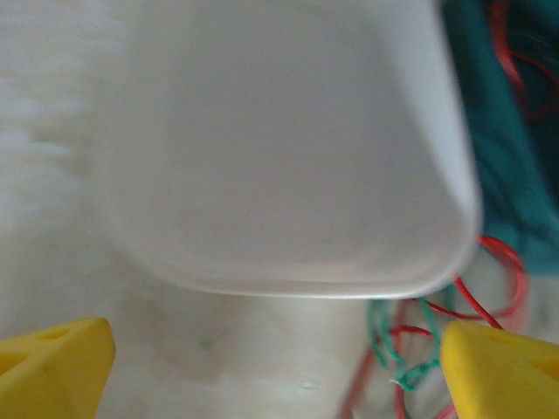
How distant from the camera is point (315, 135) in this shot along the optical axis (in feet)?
0.745

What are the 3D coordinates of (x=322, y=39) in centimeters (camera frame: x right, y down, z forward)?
(3.7, -13.0, 25.7)

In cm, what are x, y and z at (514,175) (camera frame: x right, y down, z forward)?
(12.8, -2.0, 18.0)

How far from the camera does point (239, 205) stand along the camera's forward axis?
200 mm

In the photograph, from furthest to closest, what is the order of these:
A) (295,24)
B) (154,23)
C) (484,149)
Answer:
(295,24)
(154,23)
(484,149)

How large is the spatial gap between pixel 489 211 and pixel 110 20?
0.270m

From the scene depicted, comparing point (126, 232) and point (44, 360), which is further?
point (126, 232)

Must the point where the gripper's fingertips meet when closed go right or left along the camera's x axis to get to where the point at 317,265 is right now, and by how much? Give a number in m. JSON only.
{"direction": "right", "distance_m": 0.024}

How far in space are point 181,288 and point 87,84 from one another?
136mm

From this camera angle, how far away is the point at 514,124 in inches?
6.99

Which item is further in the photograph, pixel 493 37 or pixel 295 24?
pixel 295 24

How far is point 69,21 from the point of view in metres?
0.218

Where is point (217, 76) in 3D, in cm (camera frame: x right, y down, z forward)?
(-3.7, -9.0, 22.6)

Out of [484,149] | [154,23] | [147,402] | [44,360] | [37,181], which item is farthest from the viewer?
[154,23]

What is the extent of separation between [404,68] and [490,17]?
0.064 metres

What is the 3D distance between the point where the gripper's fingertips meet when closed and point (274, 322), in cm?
9.1

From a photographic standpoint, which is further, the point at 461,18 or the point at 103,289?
the point at 461,18

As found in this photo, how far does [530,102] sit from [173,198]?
29.8cm

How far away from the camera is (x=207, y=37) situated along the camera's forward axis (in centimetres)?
23.6

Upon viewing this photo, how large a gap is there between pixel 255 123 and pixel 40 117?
124mm

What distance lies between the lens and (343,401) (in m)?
0.176

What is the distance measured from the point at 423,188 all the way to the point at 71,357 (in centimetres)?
22.0

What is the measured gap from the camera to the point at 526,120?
0.275m

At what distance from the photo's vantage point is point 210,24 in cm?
24.0

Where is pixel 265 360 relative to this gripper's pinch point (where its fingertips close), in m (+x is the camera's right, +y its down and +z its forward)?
(-0.005, 0.041, 0.080)

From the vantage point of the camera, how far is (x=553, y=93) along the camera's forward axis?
0.960 ft

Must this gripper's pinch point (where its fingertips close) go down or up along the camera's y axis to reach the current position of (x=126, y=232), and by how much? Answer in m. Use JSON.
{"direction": "up", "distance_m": 0.024}
